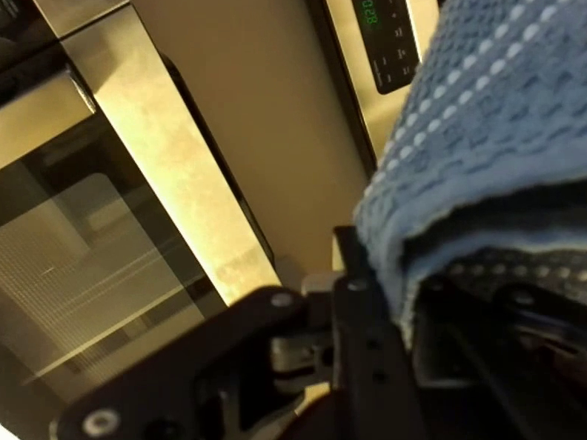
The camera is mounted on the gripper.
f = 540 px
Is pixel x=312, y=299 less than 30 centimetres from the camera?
Yes.

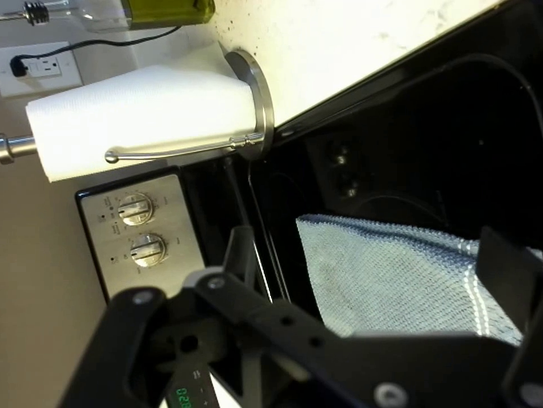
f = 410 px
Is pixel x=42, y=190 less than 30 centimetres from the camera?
No.

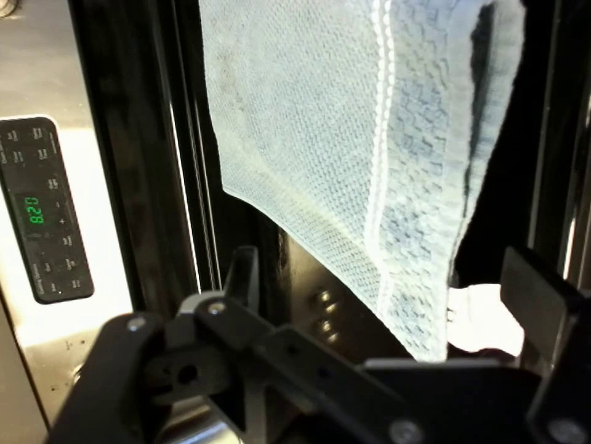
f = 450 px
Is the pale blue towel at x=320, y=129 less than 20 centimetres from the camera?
No.

